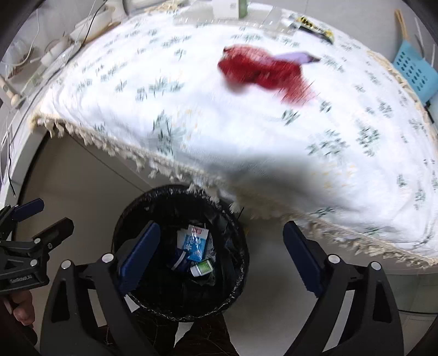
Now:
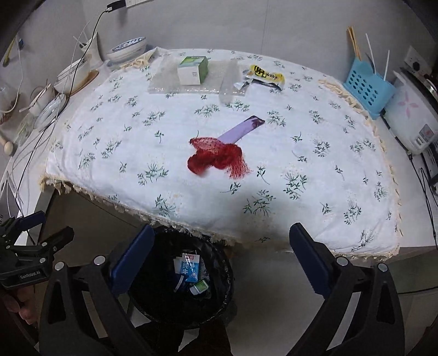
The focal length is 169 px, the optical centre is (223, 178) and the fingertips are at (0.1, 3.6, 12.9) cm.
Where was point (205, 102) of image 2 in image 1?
[245, 32]
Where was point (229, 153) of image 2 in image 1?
[284, 67]
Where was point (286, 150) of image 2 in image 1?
[350, 95]
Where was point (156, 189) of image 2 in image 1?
[160, 104]
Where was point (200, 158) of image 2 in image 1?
[240, 64]
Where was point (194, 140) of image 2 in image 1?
[230, 48]
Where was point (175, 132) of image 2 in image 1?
[202, 51]
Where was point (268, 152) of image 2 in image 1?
[331, 89]
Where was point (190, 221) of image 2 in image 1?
[208, 162]
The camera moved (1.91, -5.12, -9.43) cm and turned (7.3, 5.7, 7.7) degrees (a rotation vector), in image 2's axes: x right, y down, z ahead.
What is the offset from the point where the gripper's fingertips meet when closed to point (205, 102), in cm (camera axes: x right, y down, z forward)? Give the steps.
In image 1: (245, 32)
Lens distortion: too large to triangulate
Estimated depth ≈ 30.8 cm
Right of the camera ≈ -3.4 cm
Down from the camera ≈ -14.9 cm
From the fingertips = (right, down, depth) − fingertips = (-3.4, -14.9, 30.8) − (0.1, 3.6, 12.9) = (-3.5, -18.5, 17.9) cm
Is that point where the fingertips would close? no
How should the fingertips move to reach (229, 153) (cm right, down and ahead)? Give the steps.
In image 1: (284, 67)
Lens distortion: too large to triangulate
Estimated depth ≈ 22.6 cm
Right of the camera = (x − centre x) × depth / focal length = (229 − 223) × 22.6 / 169 = 0.8 cm
Down from the camera = (y − centre y) × depth / focal length = (153 − 178) × 22.6 / 169 = -3.3 cm
From the fingertips = (right, down, depth) − fingertips = (0.8, -3.3, 22.6) − (0.1, 3.6, 12.9) = (0.7, -6.9, 9.7) cm
Is that point where the fingertips would close? no
